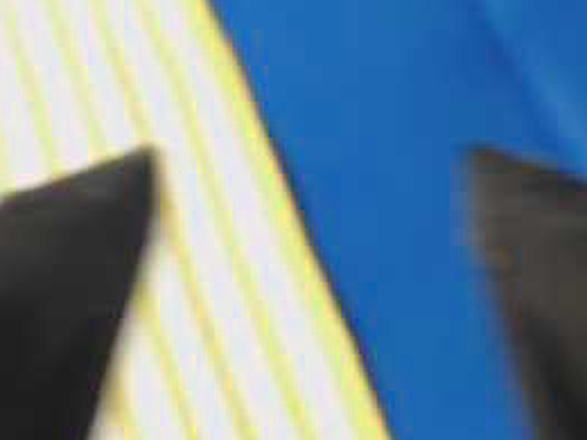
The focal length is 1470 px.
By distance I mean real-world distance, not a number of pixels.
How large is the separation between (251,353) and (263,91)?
85mm

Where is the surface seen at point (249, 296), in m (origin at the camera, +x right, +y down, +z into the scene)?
(-0.011, 0.020, 0.380)

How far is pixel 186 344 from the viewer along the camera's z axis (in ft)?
1.218

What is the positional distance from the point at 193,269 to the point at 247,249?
0.051ft

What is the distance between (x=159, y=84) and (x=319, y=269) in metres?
0.076

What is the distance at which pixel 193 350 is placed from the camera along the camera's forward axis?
37.0 cm

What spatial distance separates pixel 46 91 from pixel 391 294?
0.116m

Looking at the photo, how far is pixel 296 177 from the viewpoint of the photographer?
1.319ft

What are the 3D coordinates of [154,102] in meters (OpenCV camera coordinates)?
(-0.039, -0.033, 0.415)

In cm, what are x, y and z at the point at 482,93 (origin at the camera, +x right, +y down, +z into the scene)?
(5.4, -3.6, 42.0)

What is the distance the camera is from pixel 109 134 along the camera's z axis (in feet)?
1.339

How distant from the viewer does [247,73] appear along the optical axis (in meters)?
0.423

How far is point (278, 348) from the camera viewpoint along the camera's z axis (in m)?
0.371

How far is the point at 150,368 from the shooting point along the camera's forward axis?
1.203ft

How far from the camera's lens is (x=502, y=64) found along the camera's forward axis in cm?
42.7

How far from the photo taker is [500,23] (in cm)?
43.7
